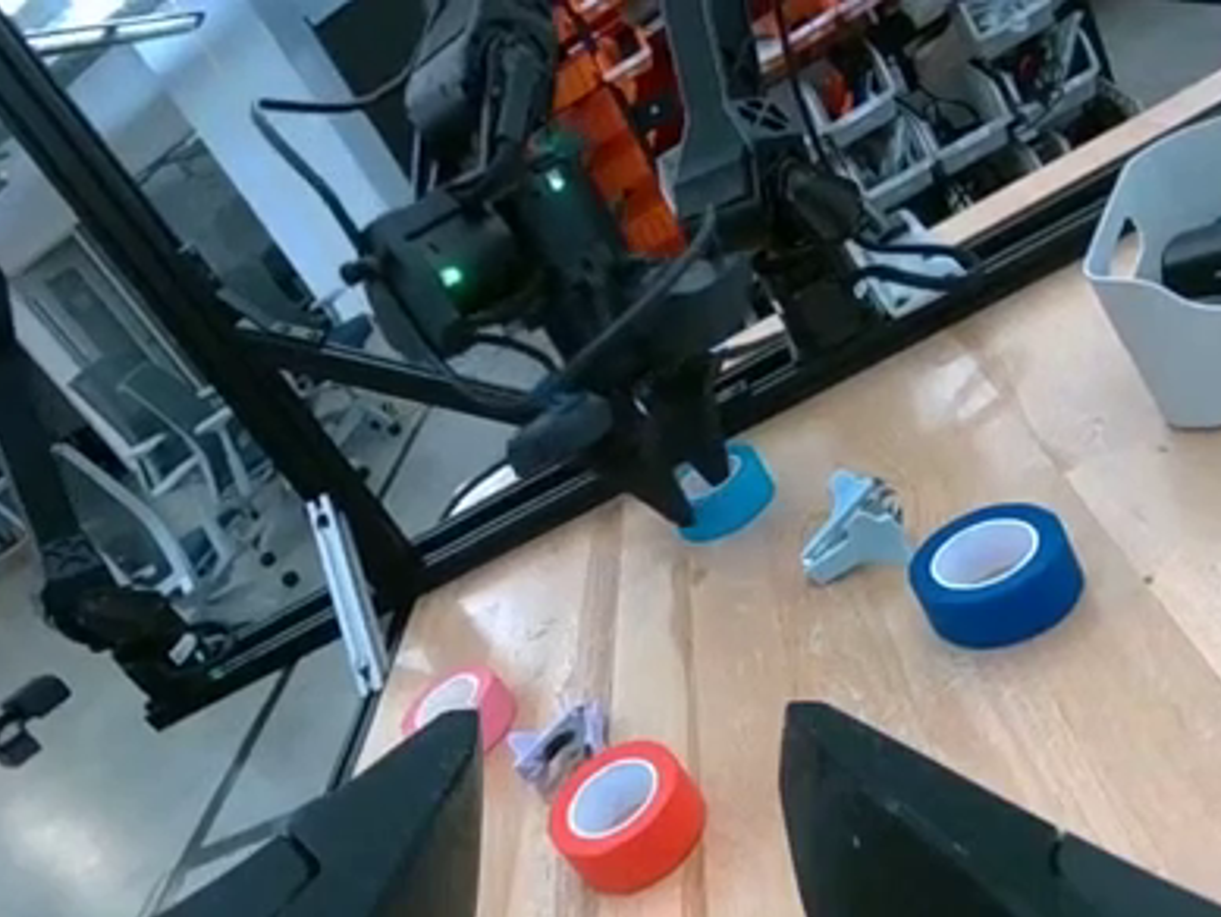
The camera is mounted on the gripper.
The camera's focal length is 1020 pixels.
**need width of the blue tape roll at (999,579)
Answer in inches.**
Around 2 in across.

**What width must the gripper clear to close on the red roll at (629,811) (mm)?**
57 mm or so.

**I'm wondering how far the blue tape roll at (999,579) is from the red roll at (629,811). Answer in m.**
I'd say 0.17 m.

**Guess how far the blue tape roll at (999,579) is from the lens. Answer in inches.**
15 in or so.

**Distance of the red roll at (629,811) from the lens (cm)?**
Depth: 42 cm.

